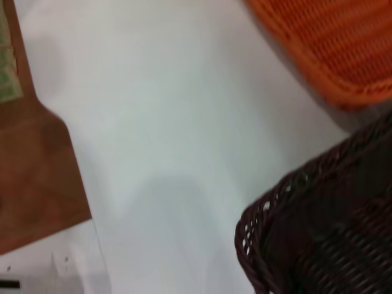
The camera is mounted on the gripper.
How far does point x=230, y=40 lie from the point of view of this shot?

417 millimeters, roughly.

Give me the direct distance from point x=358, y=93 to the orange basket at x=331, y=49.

About 74 millimeters.

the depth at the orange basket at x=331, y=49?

The camera is 392 millimeters from the orange basket at x=331, y=49.

